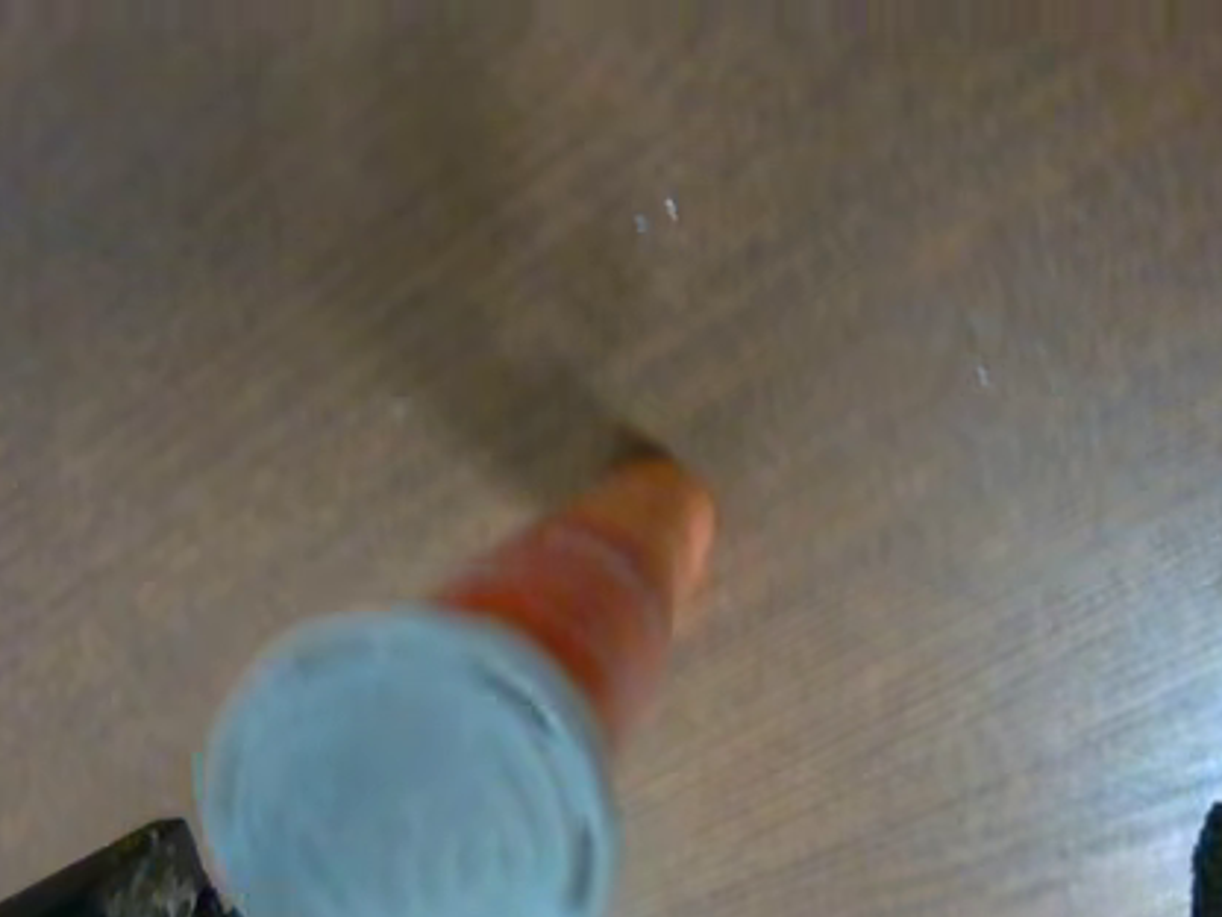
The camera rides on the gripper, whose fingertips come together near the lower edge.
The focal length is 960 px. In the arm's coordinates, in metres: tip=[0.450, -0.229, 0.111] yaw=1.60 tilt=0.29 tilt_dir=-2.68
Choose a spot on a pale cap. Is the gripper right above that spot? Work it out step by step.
Pale cap: at (421, 806)
Going straight down, the gripper lands at: (734, 598)
Offset right in the picture ≈ -0.017 m
Offset up in the picture ≈ 0.015 m (measured in the arm's xy plane; from this camera angle, the point appears below the landing spot)
Picture right, in the arm's axes = (cos(yaw), sin(yaw)) = (cos(1.60), sin(1.60)) = (-0.029, 1.000)
Picture up, in the arm's axes = (-sin(yaw), cos(yaw)) = (-1.000, -0.029)
Move = offset right × picture right + offset up × picture up = -0.017 × (-0.029, 1.000) + 0.015 × (-1.000, -0.029) = (-0.015, -0.017) m
Target = tip + move = (0.450, -0.229) + (-0.015, -0.017) = (0.435, -0.246) m
Distance to move = √((-0.015)² + (-0.017)²) = 0.023 m
Lined up (within 0.02 m)? 0.023 ≥ 0.02, so no
